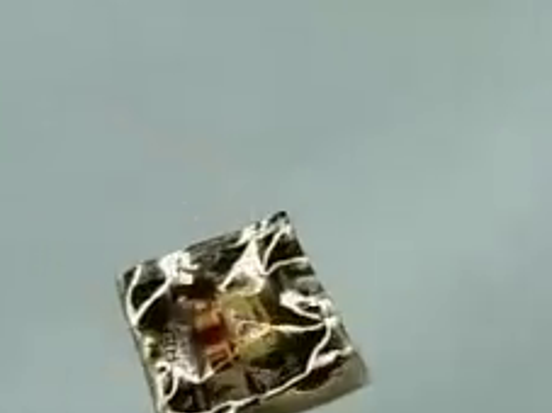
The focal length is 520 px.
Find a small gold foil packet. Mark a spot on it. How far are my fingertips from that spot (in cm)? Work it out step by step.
Where the fingertips would meet: at (300, 408), depth ≈ 12.4 cm
Small gold foil packet: at (237, 326), depth ≈ 16.0 cm
Forward = object depth - fingertip depth = 16.0 - 12.4 = 3.6 cm
Right of the fingertips ≈ -2.1 cm
Down from the fingertips ≈ -1.3 cm
Straight-line distance = sqrt(forward^2 + right^2 + down^2) = sqrt(3.6^2 + (-2.1)^2 + (-1.3)^2) = 4.4 cm
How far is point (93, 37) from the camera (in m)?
0.237
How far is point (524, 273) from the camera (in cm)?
16.9
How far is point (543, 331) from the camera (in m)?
0.157
